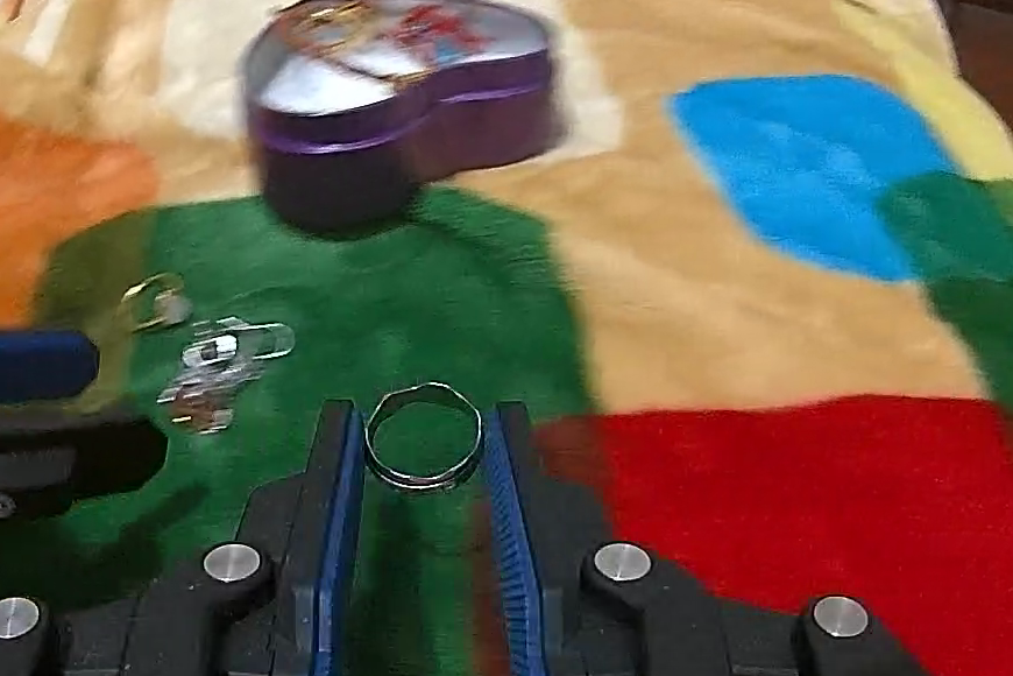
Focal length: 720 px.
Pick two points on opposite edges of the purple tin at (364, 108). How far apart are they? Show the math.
Physical size ~ 9.0 cm
Edges: (247, 122), (552, 88)
Size in the image = sqrt((552 - 247)**2 + (122 - 88)**2) = 307 px
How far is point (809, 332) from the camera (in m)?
0.15
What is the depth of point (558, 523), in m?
0.09
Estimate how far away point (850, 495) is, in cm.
12.4
